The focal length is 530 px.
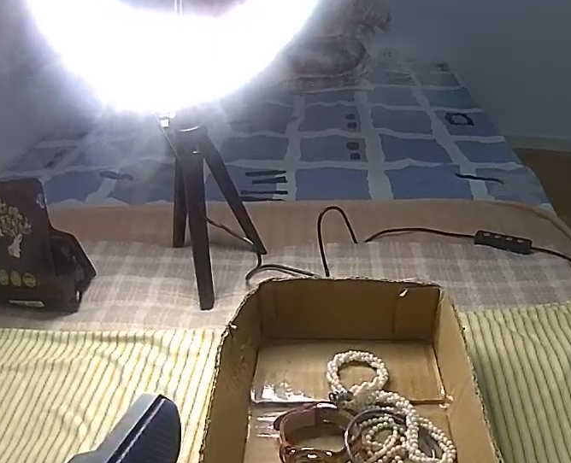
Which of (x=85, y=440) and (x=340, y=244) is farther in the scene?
(x=340, y=244)

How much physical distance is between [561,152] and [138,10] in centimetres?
174.2

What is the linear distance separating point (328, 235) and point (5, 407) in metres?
0.41

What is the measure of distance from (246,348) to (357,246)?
0.23 m

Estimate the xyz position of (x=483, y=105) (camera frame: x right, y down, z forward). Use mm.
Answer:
(676, -447, 1705)

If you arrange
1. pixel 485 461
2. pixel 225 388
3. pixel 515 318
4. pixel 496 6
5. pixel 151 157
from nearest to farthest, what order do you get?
pixel 485 461 → pixel 225 388 → pixel 515 318 → pixel 151 157 → pixel 496 6

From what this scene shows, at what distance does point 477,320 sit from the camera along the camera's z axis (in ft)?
1.54

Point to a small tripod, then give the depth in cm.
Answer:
(194, 192), 52.5 cm

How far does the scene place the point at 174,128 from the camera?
510 mm

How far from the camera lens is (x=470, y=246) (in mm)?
597

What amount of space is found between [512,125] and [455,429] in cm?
162.3

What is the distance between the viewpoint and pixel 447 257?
0.58 metres

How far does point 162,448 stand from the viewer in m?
0.11

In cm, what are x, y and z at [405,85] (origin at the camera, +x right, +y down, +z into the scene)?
(30.6, -38.5, 132.2)

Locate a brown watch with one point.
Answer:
(314, 440)

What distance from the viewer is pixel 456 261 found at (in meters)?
0.57

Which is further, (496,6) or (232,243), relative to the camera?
(496,6)

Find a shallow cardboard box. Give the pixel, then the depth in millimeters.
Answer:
[474, 394], 326 millimeters

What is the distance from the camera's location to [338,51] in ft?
3.92

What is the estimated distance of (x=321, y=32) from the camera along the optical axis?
1.17m
